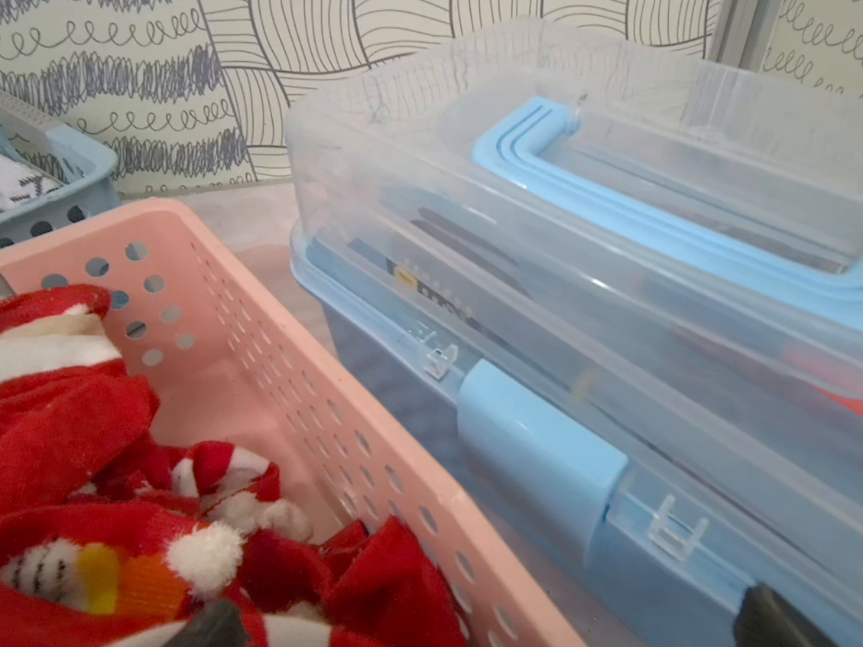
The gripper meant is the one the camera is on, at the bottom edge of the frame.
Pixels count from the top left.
Project the fingertip-to-blue handle near [723, 247] vector onto the approach axis: how long is it? A rough figure will do. -> 6 cm in the pointing direction.
Break down the path from the hand to the pink basket near [310, 375] into its three gripper-frame parts. A rough figure will do. -> About 5 cm to the left, 1 cm up and 6 cm forward.
How far apart sideways are the gripper tips and the blue handle near [723, 247], and in what direction? A rough figure will do. -> 6 cm to the right, roughly.
I want to point straight at the blue handle near [723, 247]. In my camera view, up or down? -> The answer is up.
